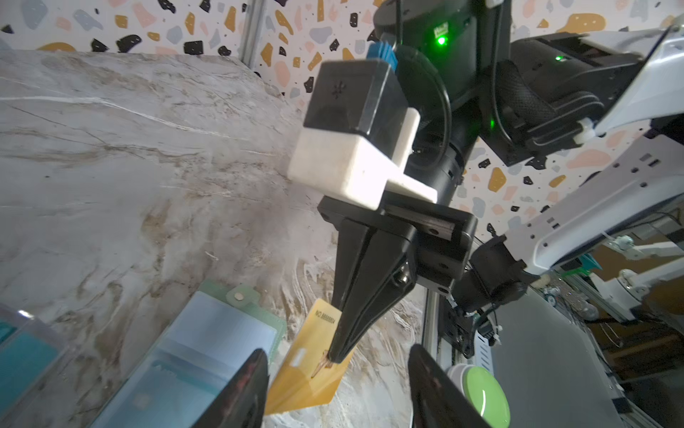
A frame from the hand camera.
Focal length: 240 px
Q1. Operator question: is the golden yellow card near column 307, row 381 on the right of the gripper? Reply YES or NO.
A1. NO.

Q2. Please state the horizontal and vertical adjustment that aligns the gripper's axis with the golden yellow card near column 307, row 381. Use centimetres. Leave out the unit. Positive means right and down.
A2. (-1.5, 4.0)

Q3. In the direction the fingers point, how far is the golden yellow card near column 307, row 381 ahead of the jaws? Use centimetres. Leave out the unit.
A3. 2.0

